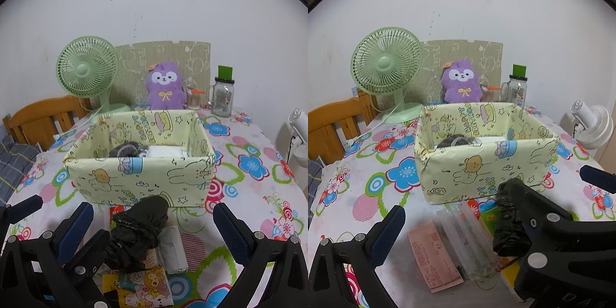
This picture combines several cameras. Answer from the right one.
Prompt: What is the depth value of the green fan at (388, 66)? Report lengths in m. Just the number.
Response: 0.304

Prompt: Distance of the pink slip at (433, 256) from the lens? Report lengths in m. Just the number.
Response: 0.135

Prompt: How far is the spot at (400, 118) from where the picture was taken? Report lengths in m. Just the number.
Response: 0.449

